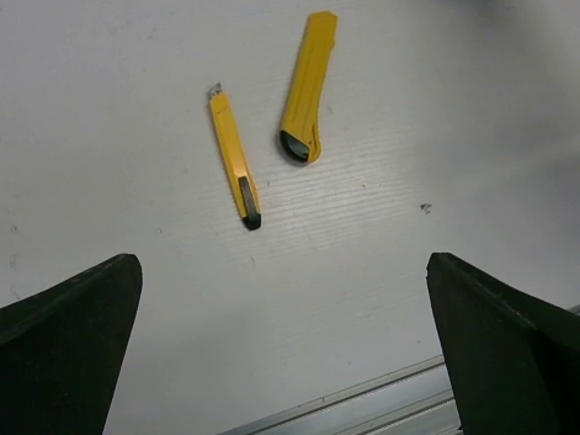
Question: How far in front of the tool tip does the yellow cutter at (299, 136) sit along the tool axis, ignoring sideways offset? In centimeters, please.
Answer: 18.3 cm

Question: What lateral offset separates the yellow cutter at (299, 136) from the gripper's fingertips? In centimeters, please.
Answer: right: 0.5 cm

